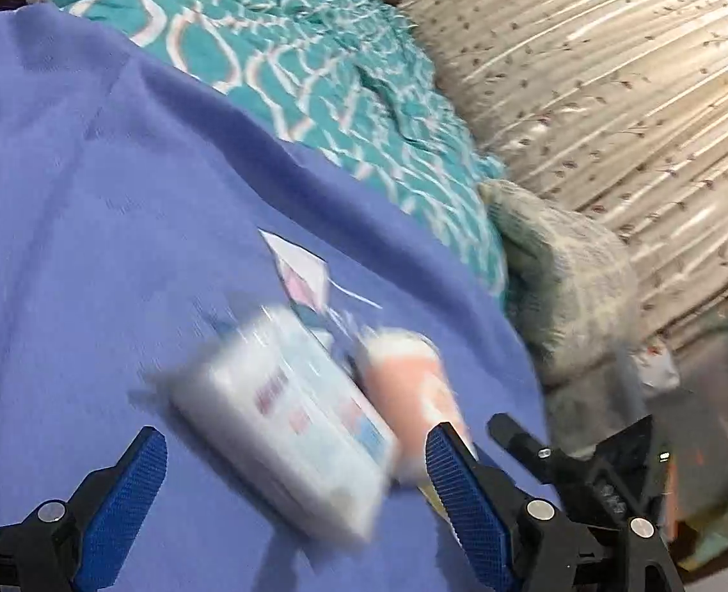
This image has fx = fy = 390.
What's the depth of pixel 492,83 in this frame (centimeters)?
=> 148.2 cm
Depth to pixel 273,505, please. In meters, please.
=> 0.145 m
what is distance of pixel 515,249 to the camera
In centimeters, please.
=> 79.5 cm
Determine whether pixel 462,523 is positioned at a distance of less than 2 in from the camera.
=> nope
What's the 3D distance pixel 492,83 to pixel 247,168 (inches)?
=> 64.0 in
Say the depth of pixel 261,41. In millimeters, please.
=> 524 mm
